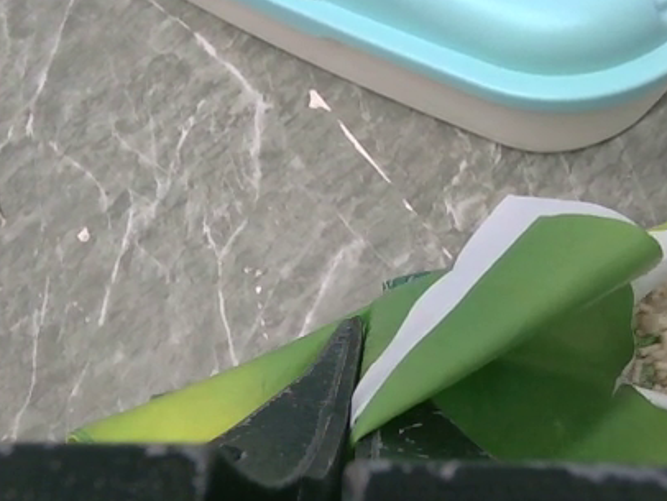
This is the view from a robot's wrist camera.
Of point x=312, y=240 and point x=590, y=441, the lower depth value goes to point x=590, y=441.
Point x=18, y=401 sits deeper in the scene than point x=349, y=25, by 74 mm.
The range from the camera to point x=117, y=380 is 386 mm.
